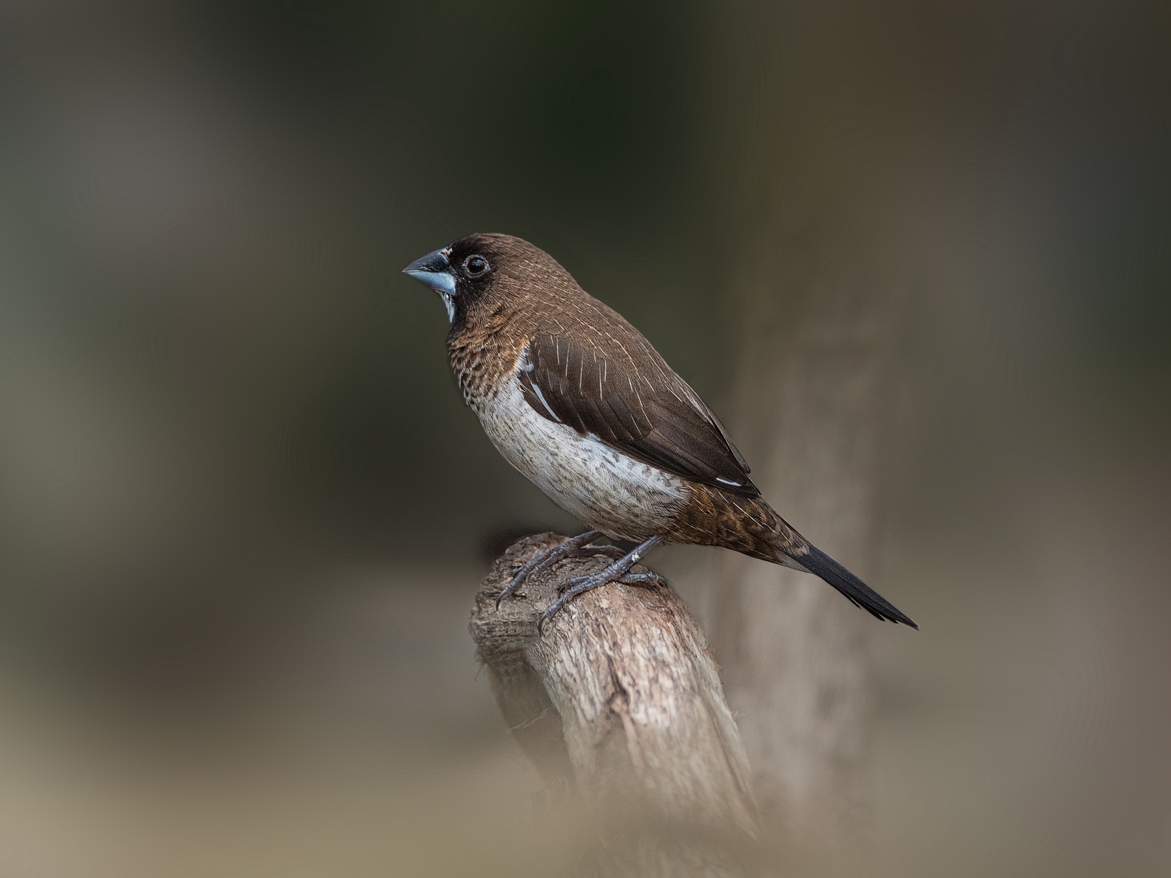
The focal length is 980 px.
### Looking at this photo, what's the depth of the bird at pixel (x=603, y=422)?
The camera is 0.171 m from the bird at pixel (x=603, y=422).

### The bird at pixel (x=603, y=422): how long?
About 0.110 m.

